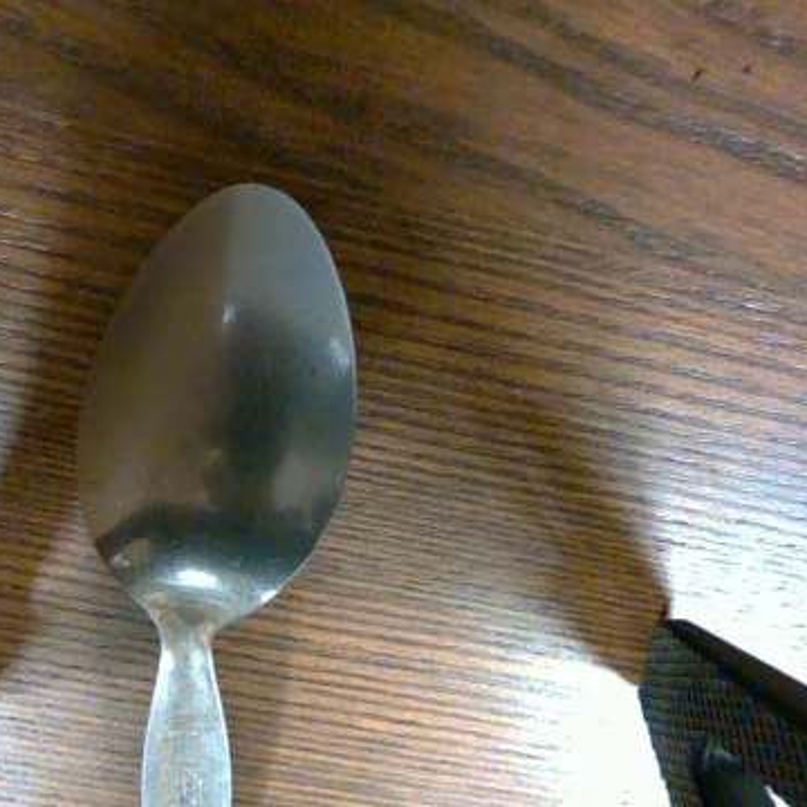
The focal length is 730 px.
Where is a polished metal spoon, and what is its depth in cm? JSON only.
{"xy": [218, 406], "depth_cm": 6.9}
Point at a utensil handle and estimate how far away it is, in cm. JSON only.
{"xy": [184, 752], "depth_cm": 8.5}
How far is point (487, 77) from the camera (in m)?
0.072
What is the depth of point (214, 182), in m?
0.075
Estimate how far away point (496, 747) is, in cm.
10.3
